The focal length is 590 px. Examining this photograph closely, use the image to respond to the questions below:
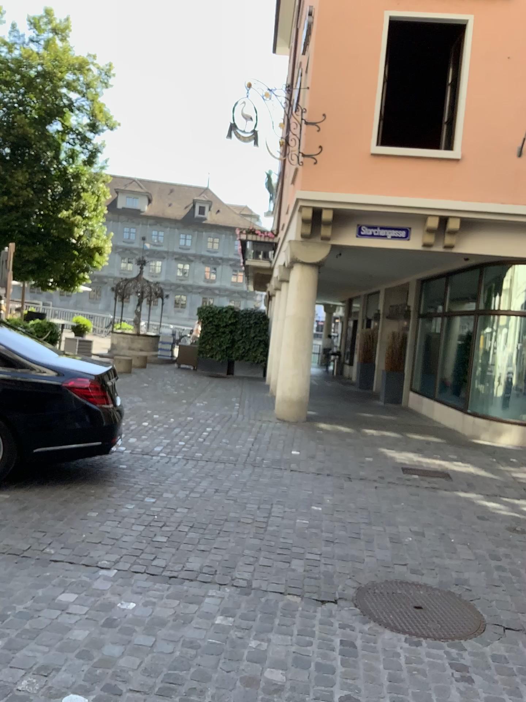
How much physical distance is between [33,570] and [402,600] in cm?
215

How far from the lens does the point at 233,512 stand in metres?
4.66

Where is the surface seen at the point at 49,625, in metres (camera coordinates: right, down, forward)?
(-1.02, 1.31, 2.80)

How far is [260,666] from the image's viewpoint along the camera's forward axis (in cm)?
261

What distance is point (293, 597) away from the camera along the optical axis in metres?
3.32

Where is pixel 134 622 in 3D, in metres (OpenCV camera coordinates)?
(-0.64, 1.34, 2.89)

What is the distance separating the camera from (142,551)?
3.79 meters

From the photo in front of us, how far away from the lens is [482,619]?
328 cm

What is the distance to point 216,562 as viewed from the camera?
3.71 meters

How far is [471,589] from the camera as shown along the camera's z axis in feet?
12.0

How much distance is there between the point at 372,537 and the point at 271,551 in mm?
858

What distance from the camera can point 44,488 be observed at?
490 centimetres

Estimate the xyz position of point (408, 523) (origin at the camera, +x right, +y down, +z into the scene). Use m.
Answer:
(1.15, 1.39, 4.69)

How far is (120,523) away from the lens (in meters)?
4.25
